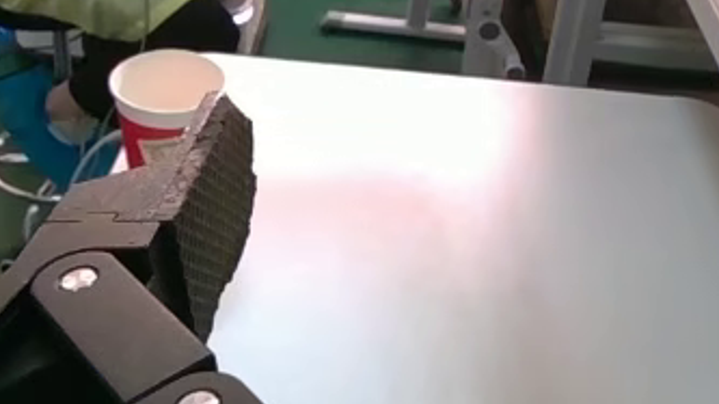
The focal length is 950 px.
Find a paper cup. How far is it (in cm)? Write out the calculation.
Pixel: (163, 102)
Endpoints: (120, 127), (199, 56)
Size in the image = √((199 - 120)² + (127 - 56)²) = 106 px
Real size ≈ 8.2 cm
Distance = focal length × real size / size in the image = 950 × 8.2 / 106 = 73.5 cm
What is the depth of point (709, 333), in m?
0.63
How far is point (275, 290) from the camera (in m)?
0.63
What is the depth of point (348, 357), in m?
0.59
